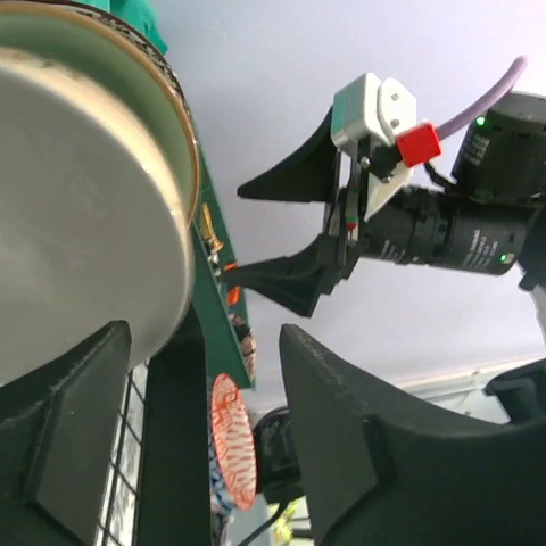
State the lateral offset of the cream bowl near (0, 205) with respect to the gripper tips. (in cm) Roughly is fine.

left 6

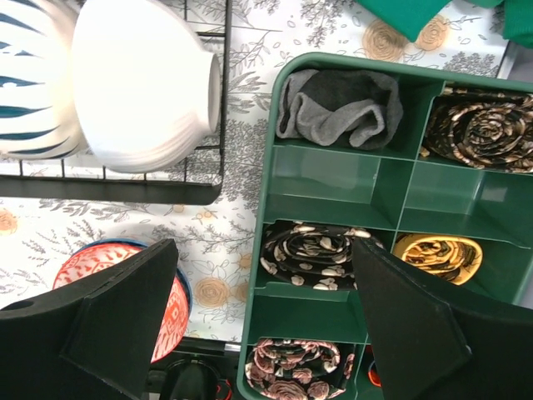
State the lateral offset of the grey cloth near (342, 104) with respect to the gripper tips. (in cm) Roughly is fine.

right 6

